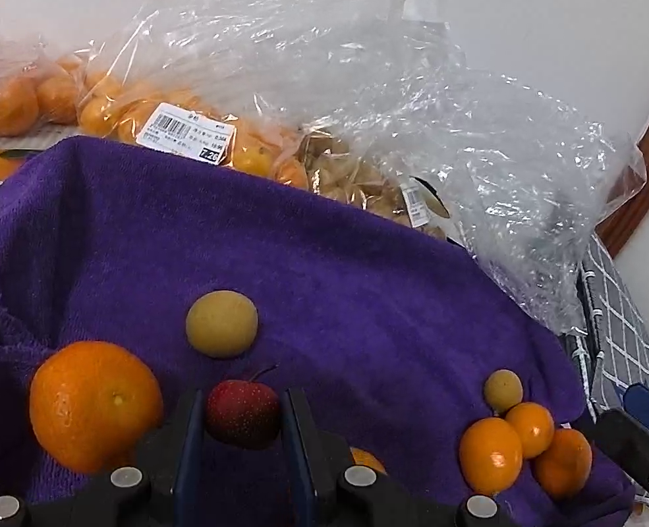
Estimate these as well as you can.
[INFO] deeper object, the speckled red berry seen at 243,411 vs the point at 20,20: the point at 20,20
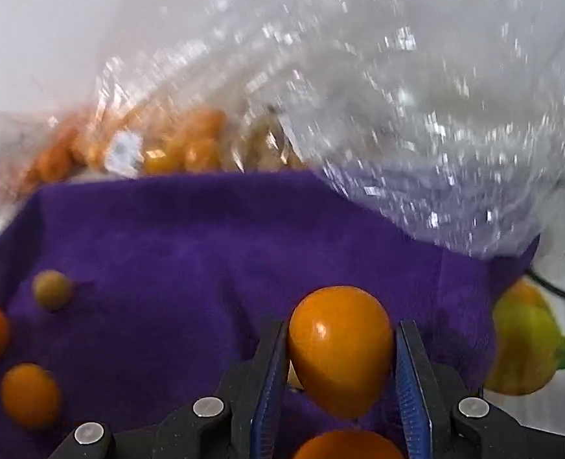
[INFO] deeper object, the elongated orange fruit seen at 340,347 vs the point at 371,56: the point at 371,56
